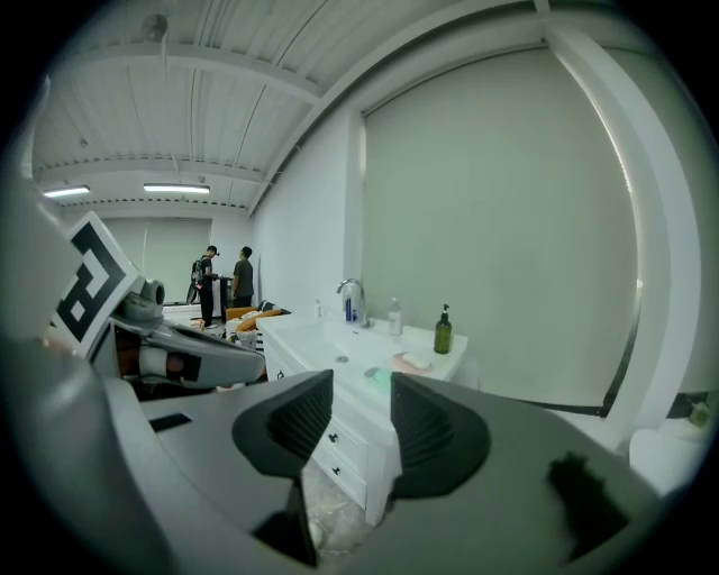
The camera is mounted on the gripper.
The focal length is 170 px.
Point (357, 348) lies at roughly 83.5 cm from the camera.
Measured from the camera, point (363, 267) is 122.0 cm away.
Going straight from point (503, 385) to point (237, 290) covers 361.6 cm.
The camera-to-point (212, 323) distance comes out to 287.8 cm.
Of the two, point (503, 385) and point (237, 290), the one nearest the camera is point (503, 385).
